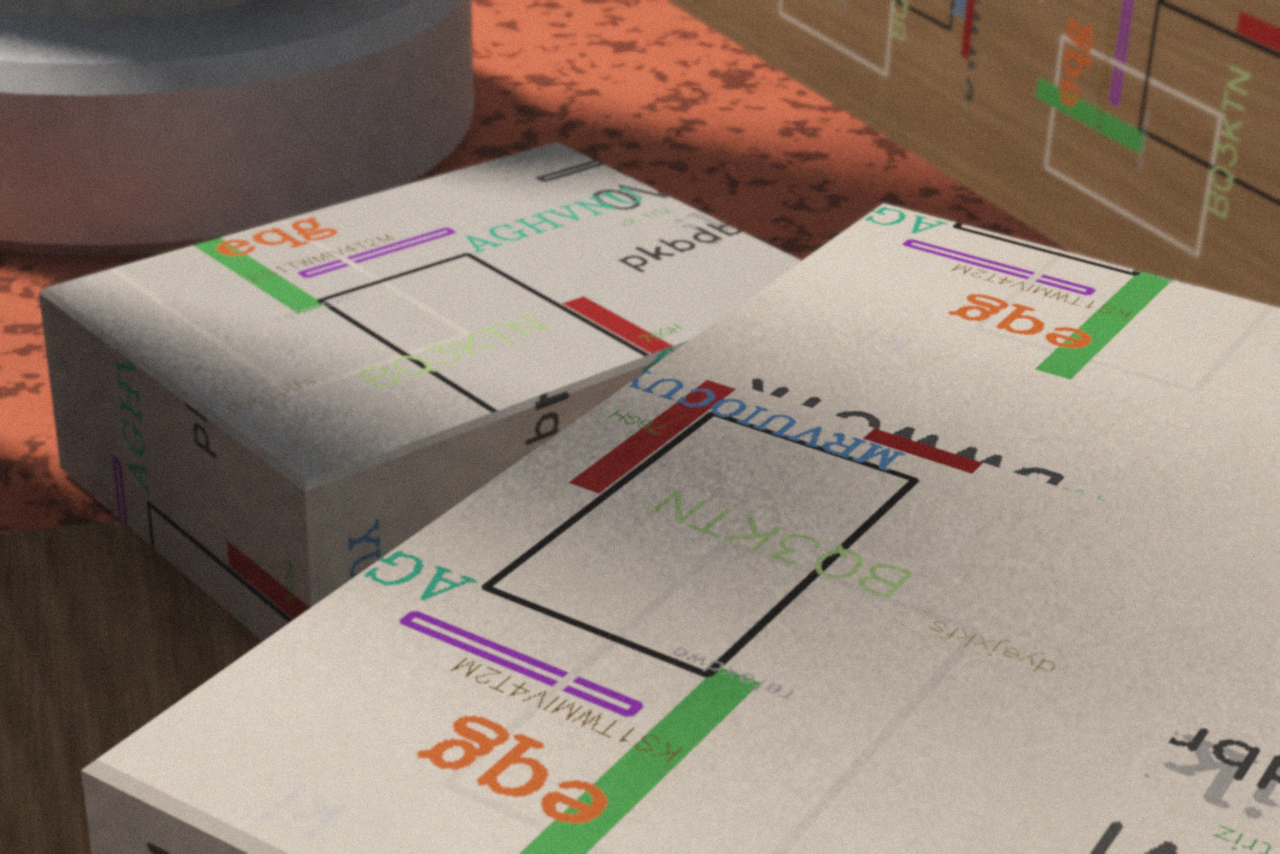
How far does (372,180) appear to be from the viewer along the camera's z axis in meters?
0.386

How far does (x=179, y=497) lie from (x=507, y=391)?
0.150 ft

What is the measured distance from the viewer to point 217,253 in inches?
11.97

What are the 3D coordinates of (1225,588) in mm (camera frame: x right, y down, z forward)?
(46, 13, 170)

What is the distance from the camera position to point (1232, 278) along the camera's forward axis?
666 mm

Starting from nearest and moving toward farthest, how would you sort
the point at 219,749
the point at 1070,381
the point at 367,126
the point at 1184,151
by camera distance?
the point at 219,749 < the point at 1070,381 < the point at 367,126 < the point at 1184,151

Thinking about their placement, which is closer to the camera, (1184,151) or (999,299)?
(999,299)

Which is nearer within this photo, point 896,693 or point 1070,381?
point 896,693

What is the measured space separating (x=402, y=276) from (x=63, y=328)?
4.6 cm

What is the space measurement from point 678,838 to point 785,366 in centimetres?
6.9

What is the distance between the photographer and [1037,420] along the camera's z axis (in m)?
0.193

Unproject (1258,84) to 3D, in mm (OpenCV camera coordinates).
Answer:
(184, -102, 638)

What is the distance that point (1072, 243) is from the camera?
0.734 meters

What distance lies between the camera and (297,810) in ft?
0.470

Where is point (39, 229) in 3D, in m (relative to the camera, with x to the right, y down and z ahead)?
(-0.102, -0.034, 0.365)

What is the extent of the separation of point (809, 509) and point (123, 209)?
0.709ft

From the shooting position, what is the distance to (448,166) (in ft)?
1.350

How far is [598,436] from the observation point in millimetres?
188

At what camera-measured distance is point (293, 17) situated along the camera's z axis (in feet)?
1.241

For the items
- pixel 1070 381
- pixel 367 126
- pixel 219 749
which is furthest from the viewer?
pixel 367 126

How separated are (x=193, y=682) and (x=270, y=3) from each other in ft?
0.529

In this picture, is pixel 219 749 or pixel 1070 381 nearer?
pixel 219 749
